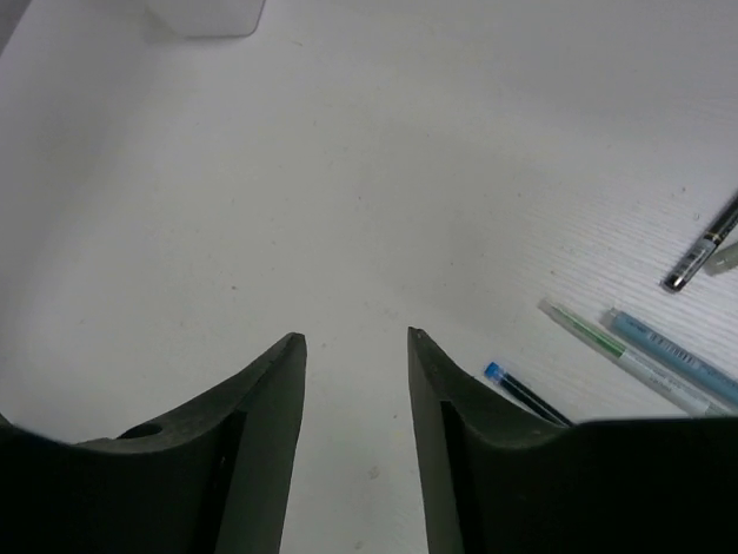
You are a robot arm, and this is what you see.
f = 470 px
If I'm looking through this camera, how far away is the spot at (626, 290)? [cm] 27.4 centimeters
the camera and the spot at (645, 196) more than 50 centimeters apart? No
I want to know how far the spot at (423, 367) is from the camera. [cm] 12.4 centimeters
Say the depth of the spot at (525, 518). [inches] 2.1 inches
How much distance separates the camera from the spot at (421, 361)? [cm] 12.8 centimeters
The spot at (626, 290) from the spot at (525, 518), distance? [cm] 25.9 centimeters
